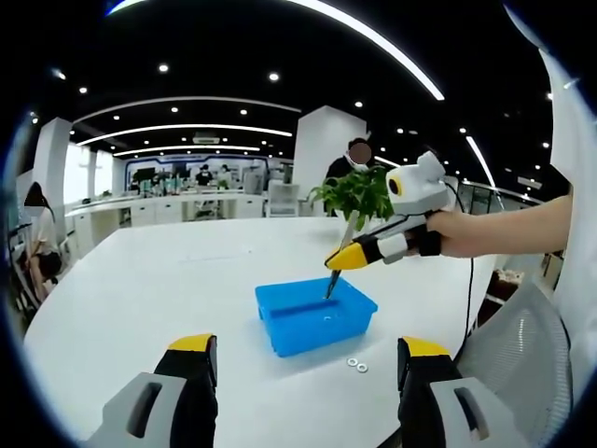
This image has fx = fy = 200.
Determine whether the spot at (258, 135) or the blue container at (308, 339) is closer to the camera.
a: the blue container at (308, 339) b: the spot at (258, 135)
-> a
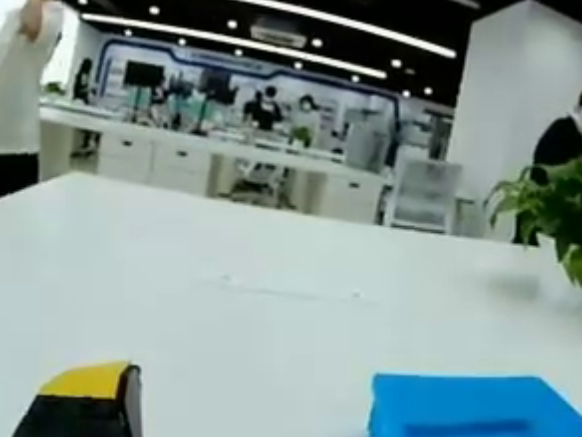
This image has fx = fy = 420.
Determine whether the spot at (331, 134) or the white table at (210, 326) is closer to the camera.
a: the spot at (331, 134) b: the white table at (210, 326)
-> b
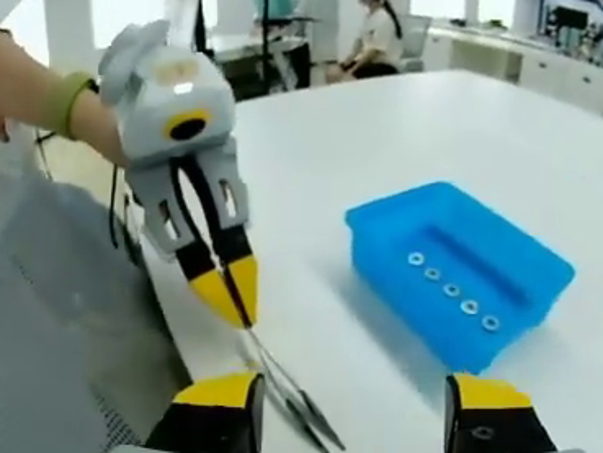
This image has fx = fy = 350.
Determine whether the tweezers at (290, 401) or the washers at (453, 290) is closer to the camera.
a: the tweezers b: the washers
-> a
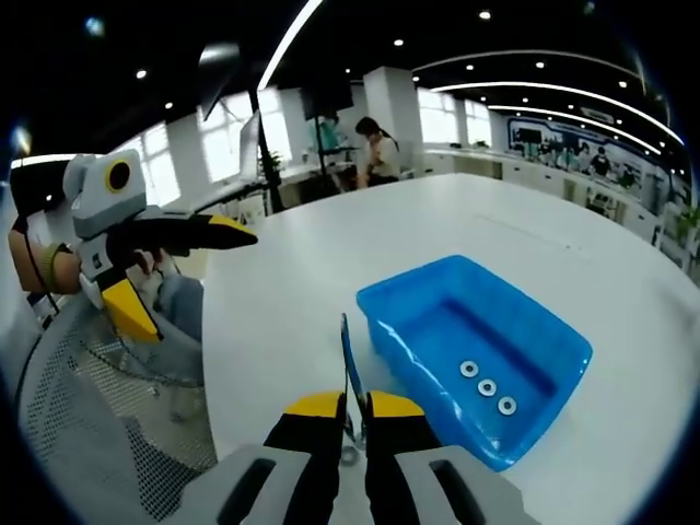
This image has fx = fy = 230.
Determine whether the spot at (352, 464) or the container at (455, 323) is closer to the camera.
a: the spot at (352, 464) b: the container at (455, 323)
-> a
